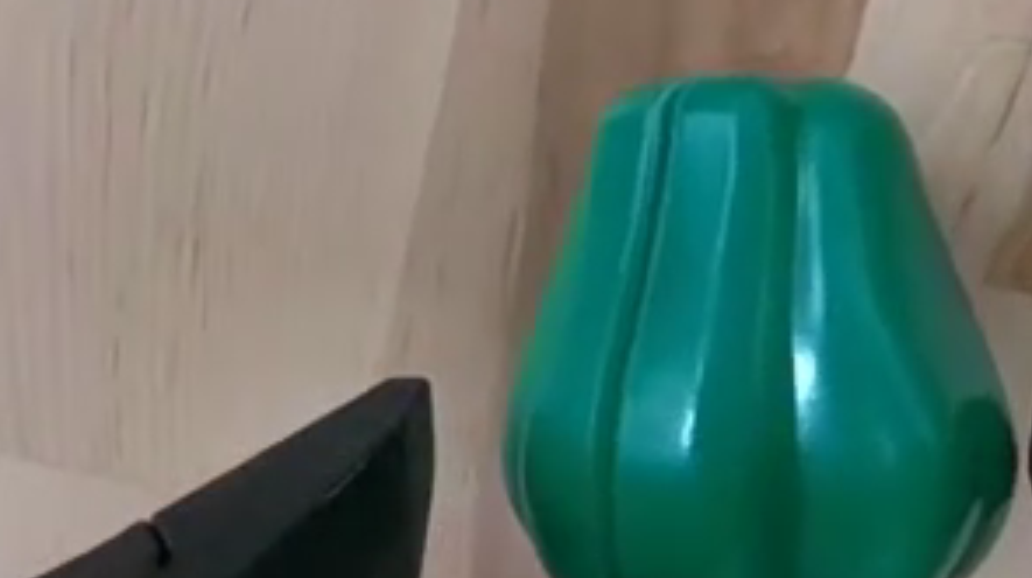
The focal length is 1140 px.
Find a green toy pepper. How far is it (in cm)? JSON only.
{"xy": [750, 425], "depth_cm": 9.4}
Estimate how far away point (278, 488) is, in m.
0.080
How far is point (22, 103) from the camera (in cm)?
12.5
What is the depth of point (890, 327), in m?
0.097
